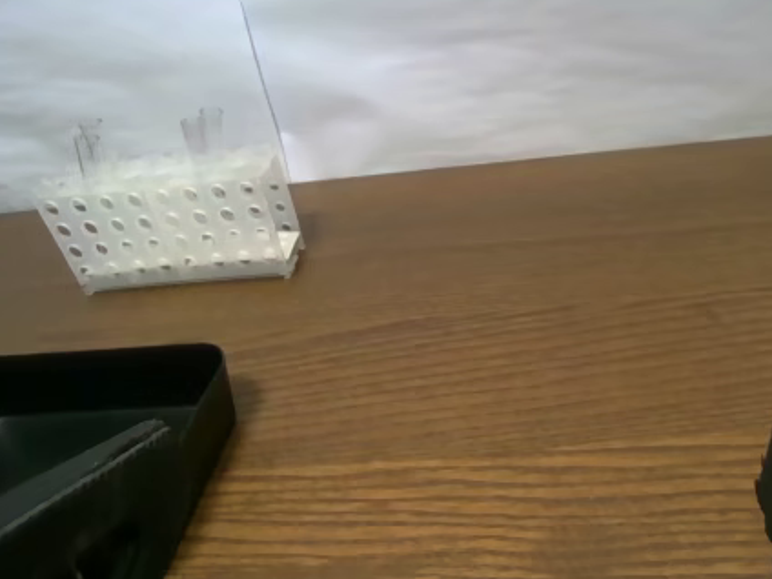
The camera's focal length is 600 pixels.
Give the horizontal offset in the image from the fingertips to the black tray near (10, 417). left 0.291 m
